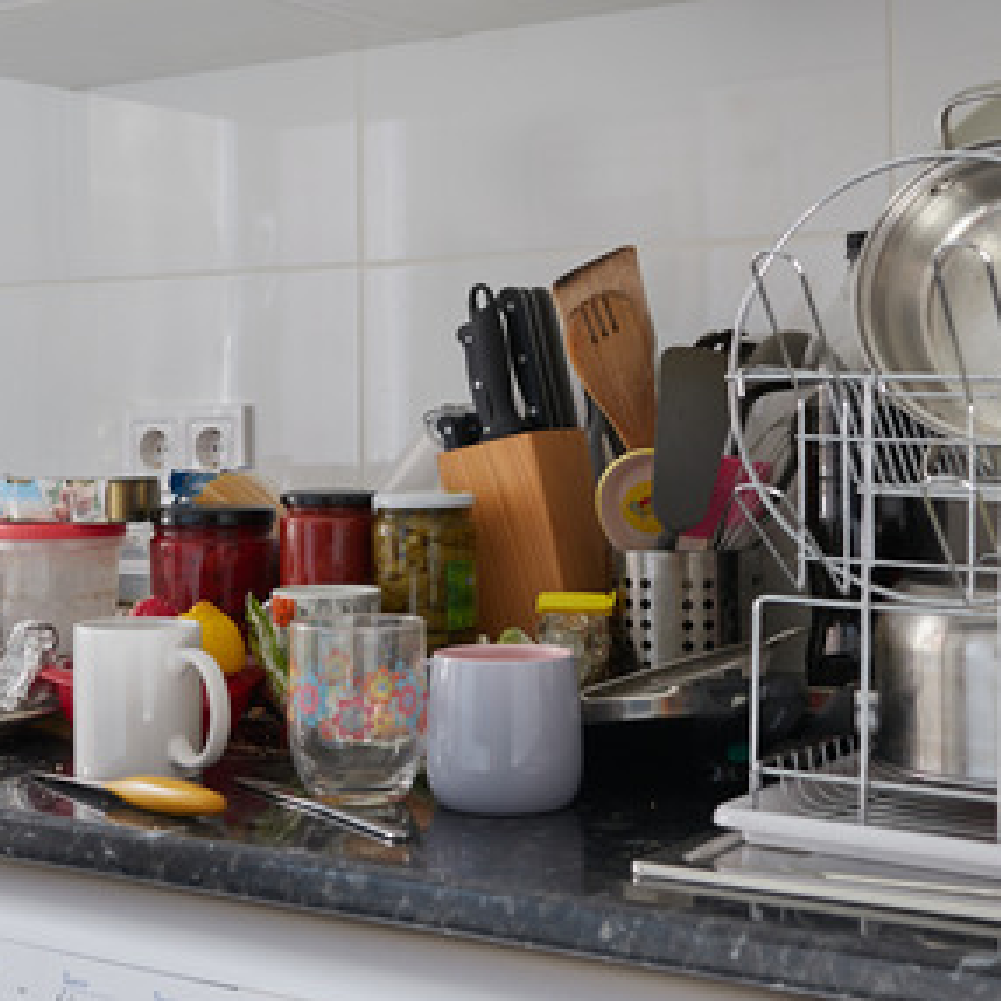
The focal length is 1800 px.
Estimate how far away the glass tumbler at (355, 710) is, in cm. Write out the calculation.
Endpoints: (355, 613), (355, 809)
Actual span: about 12.1 cm
Apparent span = 809 - 613 = 196 px
Depth = focal length * actual span / apparent span = 1800 * 12.1 / 196 = 111.1 cm
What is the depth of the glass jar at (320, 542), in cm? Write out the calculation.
Endpoints: (278, 536), (374, 536)
Actual span: about 7.7 cm
Apparent span = 374 - 278 = 96 px
Depth = focal length * actual span / apparent span = 1800 * 7.7 / 96 = 144.4 cm
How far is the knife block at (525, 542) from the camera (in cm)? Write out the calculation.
Endpoints: (487, 439), (531, 628)
Actual span: about 15.3 cm
Apparent span = sqrt((531 - 487)^2 + (628 - 439)^2) = 194 px
Depth = focal length * actual span / apparent span = 1800 * 15.3 / 194 = 142.0 cm
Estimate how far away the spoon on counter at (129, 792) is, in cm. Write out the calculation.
Endpoints: (33, 780), (227, 803)
Actual span: about 11.8 cm
Apparent span = sqrt((227 - 33)^2 + (803 - 780)^2) = 195 px
Depth = focal length * actual span / apparent span = 1800 * 11.8 / 195 = 108.9 cm
